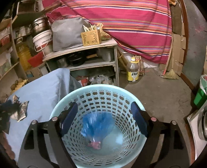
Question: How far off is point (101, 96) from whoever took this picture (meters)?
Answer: 0.285 m

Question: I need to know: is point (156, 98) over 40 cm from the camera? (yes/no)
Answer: yes

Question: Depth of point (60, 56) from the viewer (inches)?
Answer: 32.0 in

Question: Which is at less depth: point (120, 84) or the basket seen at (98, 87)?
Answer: the basket seen at (98, 87)

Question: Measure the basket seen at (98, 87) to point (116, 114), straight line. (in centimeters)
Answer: 14.1 cm

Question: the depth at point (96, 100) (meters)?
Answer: 0.296 m

